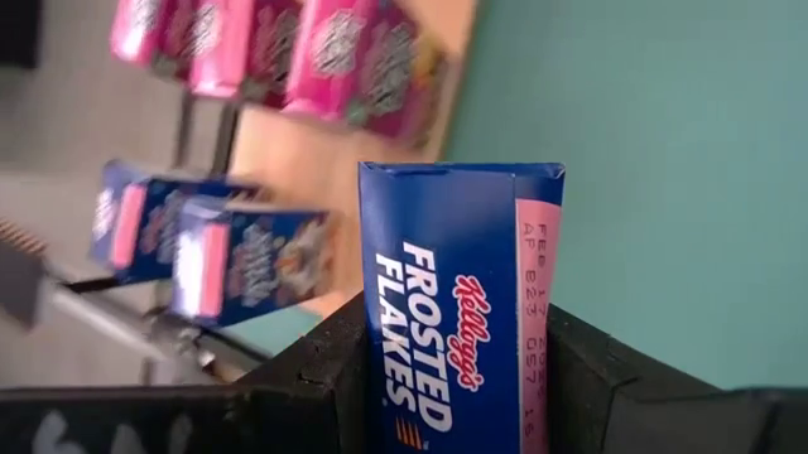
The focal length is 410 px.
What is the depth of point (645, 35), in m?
0.29
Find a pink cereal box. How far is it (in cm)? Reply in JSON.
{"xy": [245, 29], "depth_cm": 22.1}
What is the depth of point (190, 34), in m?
0.26
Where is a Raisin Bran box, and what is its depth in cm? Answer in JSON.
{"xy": [144, 194], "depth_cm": 25.9}
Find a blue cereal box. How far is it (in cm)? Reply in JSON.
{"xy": [461, 220], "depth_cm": 7.0}
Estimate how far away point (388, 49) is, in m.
0.21
